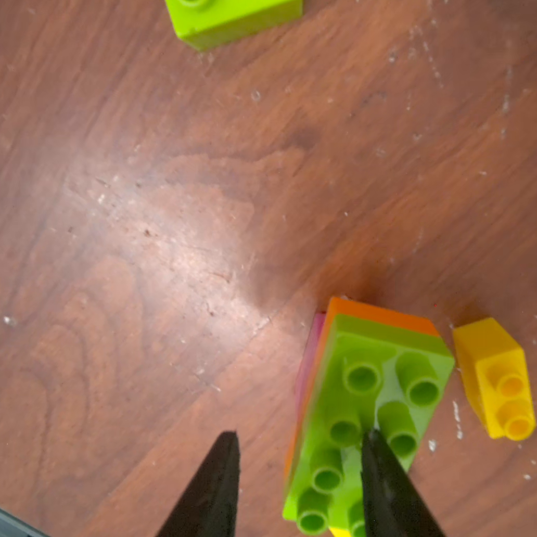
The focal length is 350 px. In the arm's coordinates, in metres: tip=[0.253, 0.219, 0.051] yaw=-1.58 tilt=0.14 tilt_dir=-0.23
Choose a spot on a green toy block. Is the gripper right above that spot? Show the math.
Green toy block: at (371, 379)
Going straight down, the gripper lands at: (305, 444)
Gap right in the image ≈ 0.018 m
Gap up in the image ≈ 0.019 m
Image right, in the arm's axes = (cos(yaw), sin(yaw)) = (cos(-1.58), sin(-1.58)) = (-0.009, -1.000)
Image up, in the arm's axes = (-sin(yaw), cos(yaw)) = (1.000, -0.009)
Move = gap right × image right + gap up × image up = 0.018 × (-0.009, -1.000) + 0.019 × (1.000, -0.009) = (0.019, -0.018) m
Target = tip + move = (0.253, 0.219) + (0.019, -0.018) = (0.272, 0.201) m
Distance to move = √(0.019² + (-0.018)²) = 0.026 m
Lined up (within 0.02 m)? 0.026 ≥ 0.02, so no
